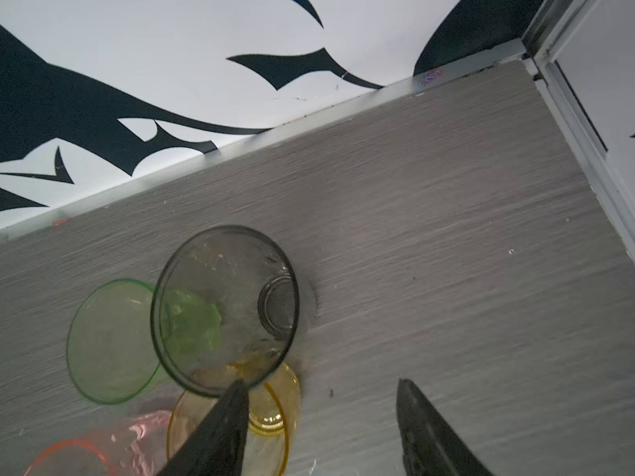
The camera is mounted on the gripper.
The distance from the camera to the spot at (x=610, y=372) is 22.1 centimetres.
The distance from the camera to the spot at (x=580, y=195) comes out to 26.1 centimetres.
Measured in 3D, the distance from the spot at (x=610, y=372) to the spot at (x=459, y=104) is 28.6 centimetres.
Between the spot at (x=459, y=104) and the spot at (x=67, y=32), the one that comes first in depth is the spot at (x=67, y=32).
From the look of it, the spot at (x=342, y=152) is 32.1 centimetres from the camera.
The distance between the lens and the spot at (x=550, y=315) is 24.0 centimetres.
